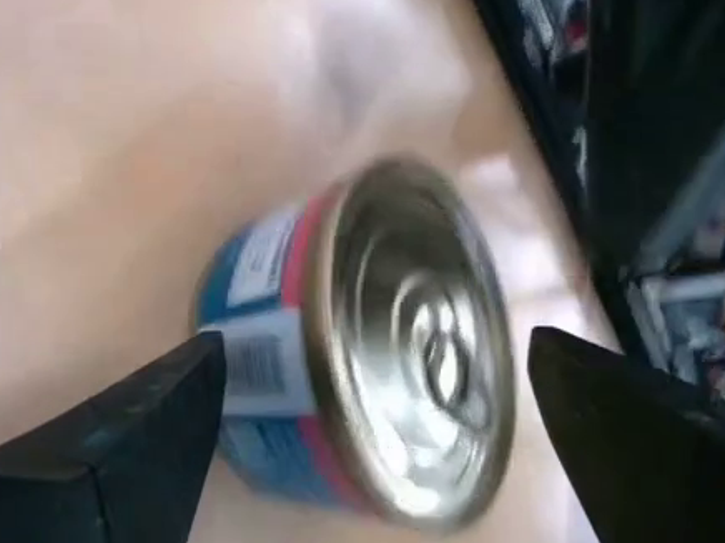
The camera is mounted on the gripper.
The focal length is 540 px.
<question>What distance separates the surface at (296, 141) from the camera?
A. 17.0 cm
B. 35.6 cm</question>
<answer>A. 17.0 cm</answer>
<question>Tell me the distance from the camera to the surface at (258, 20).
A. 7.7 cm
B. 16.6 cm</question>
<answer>B. 16.6 cm</answer>
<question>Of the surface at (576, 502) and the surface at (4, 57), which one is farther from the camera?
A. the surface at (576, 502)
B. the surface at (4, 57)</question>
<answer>A. the surface at (576, 502)</answer>
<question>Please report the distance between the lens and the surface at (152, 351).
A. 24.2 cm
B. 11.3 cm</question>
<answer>B. 11.3 cm</answer>
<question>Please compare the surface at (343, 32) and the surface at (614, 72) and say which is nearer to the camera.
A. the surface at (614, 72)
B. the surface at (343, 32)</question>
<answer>A. the surface at (614, 72)</answer>
